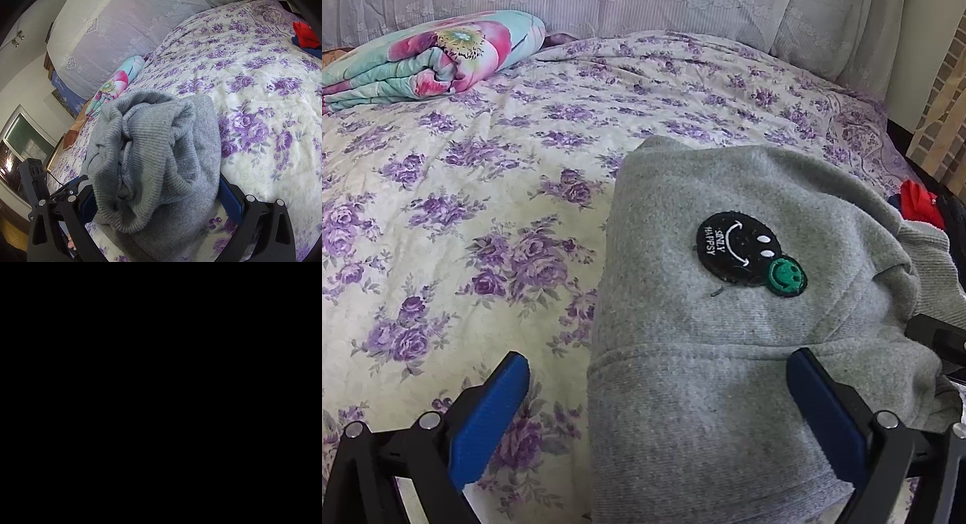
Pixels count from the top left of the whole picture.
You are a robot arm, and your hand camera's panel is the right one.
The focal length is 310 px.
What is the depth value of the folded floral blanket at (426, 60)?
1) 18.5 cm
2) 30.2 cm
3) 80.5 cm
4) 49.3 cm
2) 30.2 cm
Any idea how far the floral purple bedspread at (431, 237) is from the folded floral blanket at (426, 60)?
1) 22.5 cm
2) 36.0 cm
2) 36.0 cm
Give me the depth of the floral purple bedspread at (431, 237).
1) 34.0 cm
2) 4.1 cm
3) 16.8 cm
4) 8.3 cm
3) 16.8 cm
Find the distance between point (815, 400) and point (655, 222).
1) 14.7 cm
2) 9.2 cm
2) 9.2 cm
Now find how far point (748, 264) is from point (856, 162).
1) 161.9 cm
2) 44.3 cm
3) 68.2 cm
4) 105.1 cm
3) 68.2 cm
